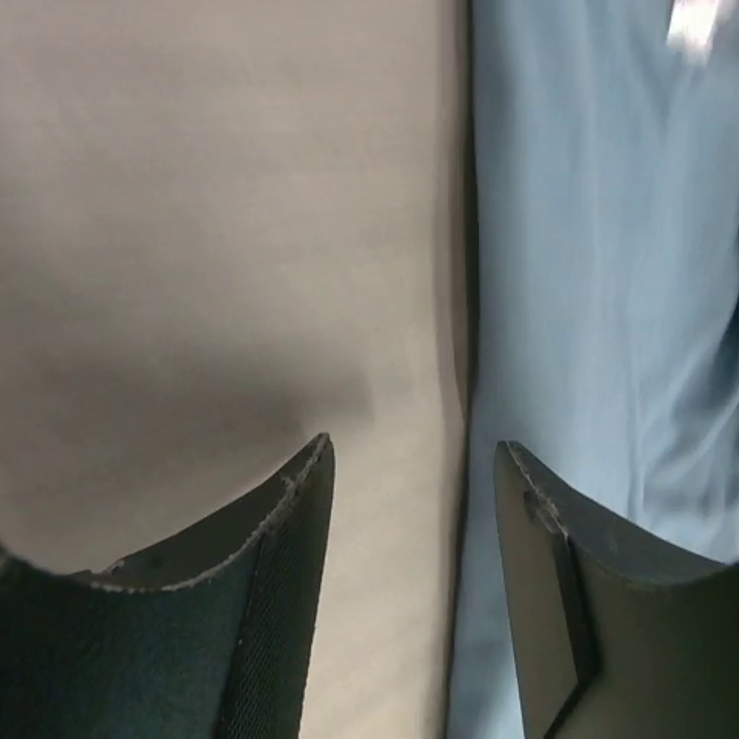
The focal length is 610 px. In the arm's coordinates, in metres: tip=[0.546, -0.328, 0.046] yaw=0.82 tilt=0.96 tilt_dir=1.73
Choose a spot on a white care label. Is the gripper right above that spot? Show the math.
White care label: pixel (692, 30)
Where the gripper would land: (364, 429)
Gap right in the image ≈ 0.149 m
Gap up in the image ≈ 0.135 m
Image right, in the arm's axes = (cos(yaw), sin(yaw)) = (cos(0.82), sin(0.82)) = (0.682, 0.731)
Image up, in the arm's axes = (-sin(yaw), cos(yaw)) = (-0.731, 0.682)
Move = gap right × image right + gap up × image up = 0.149 × (0.682, 0.731) + 0.135 × (-0.731, 0.682) = (0.003, 0.201) m
New position = tip + move = (0.546, -0.328) + (0.003, 0.201) = (0.549, -0.127) m
Length of the move = √(0.003² + 0.201²) = 0.201 m
Lined up (within 0.02 m)? 0.201 ≥ 0.02, so no
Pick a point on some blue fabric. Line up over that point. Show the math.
Blue fabric: pixel (630, 193)
Where the gripper would land: (364, 429)
Gap right in the image ≈ 0.114 m
Gap up in the image ≈ 0.070 m
Image right, in the arm's axes = (cos(yaw), sin(yaw)) = (cos(0.82), sin(0.82)) = (0.682, 0.731)
Image up, in the arm's axes = (-sin(yaw), cos(yaw)) = (-0.731, 0.682)
Move = gap right × image right + gap up × image up = 0.114 × (0.682, 0.731) + 0.070 × (-0.731, 0.682) = (0.027, 0.131) m
New position = tip + move = (0.546, -0.328) + (0.027, 0.131) = (0.573, -0.197) m
Length of the move = √(0.027² + 0.131²) = 0.134 m
Lined up to begin with (within 0.02 m)? 0.134 ≥ 0.02, so no
